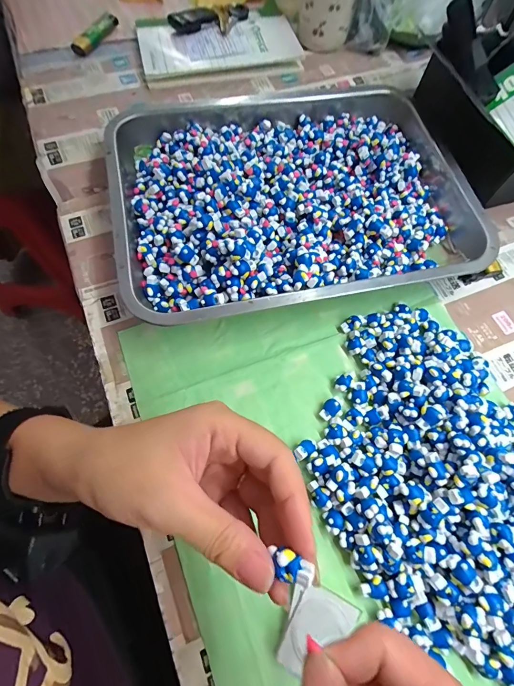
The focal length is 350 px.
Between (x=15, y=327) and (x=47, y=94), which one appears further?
(x=15, y=327)

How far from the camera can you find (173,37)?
42.0 centimetres

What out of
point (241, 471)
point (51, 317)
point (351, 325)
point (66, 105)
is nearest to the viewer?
point (241, 471)

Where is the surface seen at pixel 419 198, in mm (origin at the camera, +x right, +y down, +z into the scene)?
(177, -156, 378)

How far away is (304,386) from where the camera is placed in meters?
0.303

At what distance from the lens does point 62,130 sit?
40.8 cm

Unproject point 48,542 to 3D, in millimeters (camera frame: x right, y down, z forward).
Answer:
(-127, 121, 213)

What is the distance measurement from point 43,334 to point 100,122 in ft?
3.246

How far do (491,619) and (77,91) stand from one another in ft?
2.098

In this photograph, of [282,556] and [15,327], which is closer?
[282,556]

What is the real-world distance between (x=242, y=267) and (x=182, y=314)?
0.063 meters

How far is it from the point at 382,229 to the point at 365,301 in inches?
2.73

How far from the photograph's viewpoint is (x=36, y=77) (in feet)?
1.424

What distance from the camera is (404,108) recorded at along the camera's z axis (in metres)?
0.399

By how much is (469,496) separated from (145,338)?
28.2 cm

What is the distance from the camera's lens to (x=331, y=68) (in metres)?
0.457

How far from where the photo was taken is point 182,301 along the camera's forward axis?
305mm

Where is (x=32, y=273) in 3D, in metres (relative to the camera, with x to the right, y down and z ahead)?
(-0.833, -0.257, 1.291)

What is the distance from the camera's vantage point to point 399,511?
0.831 ft

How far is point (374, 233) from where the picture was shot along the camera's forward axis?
1.103ft

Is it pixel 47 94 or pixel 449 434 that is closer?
pixel 449 434

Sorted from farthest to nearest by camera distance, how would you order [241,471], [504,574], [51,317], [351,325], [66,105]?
[51,317], [66,105], [351,325], [504,574], [241,471]

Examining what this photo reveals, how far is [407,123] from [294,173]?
17.6 cm
